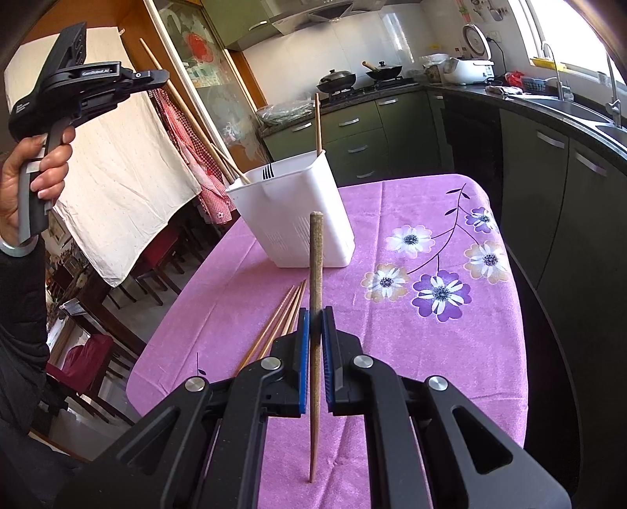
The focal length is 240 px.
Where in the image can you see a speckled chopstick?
(314, 274)

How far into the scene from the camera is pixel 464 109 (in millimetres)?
856

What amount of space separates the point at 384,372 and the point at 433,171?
2.023 m

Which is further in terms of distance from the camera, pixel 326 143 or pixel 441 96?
pixel 326 143

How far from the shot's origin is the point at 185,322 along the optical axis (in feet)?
1.286

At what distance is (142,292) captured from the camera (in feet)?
7.440

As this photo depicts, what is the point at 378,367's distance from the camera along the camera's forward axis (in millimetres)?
72

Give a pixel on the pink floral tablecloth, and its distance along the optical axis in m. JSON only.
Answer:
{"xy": [431, 352], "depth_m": 0.205}

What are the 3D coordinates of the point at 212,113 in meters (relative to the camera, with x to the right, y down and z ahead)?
(-0.578, -0.852, 1.148)

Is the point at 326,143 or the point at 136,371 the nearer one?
the point at 136,371

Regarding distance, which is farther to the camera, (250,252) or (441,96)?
(441,96)

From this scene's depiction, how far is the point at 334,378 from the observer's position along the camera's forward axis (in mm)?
72

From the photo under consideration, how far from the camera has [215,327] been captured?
13.94 inches

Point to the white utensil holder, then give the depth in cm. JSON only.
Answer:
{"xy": [298, 219], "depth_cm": 30.3}

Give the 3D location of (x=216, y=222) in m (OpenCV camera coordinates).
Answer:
(-0.552, -0.206, 1.316)

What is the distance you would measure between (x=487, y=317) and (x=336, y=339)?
21.1 cm

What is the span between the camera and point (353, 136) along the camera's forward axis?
5.198 ft

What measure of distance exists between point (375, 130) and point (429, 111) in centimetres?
45.5

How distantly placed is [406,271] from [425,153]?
1.717m

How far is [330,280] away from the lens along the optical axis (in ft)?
1.101

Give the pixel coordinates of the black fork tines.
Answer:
(267, 172)
